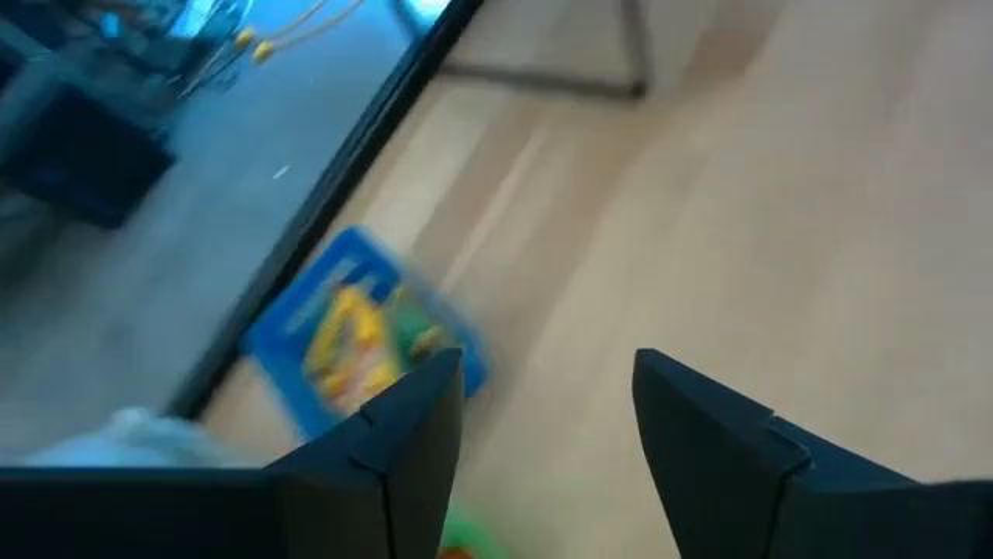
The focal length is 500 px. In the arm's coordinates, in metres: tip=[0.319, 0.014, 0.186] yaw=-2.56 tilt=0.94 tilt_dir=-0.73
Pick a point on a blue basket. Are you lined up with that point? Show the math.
Blue basket: at (365, 334)
Spot straight below the gripper: (641, 499)
Offset right in the image: about -0.163 m
Offset up in the image: about 0.106 m
Image right, in the arm's axes = (cos(yaw), sin(yaw)) = (cos(-2.56), sin(-2.56)) = (-0.836, -0.549)
Image up, in the arm's axes = (-sin(yaw), cos(yaw)) = (0.549, -0.836)
Move = offset right * image right + offset up * image up = -0.163 * (-0.836, -0.549) + 0.106 * (0.549, -0.836) = (0.194, 0.001) m
New position = tip + move = (0.319, 0.014) + (0.194, 0.001) = (0.513, 0.015) m
Length of the move = sqrt(0.194^2 + 0.001^2) = 0.194 m
Lined up (within 0.02 m)? 0.194 >= 0.02, so no
